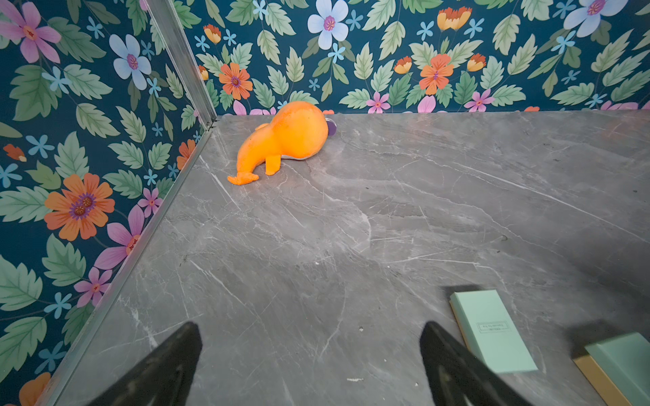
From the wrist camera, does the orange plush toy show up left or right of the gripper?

left

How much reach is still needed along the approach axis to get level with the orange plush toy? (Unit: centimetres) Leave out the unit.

38.2

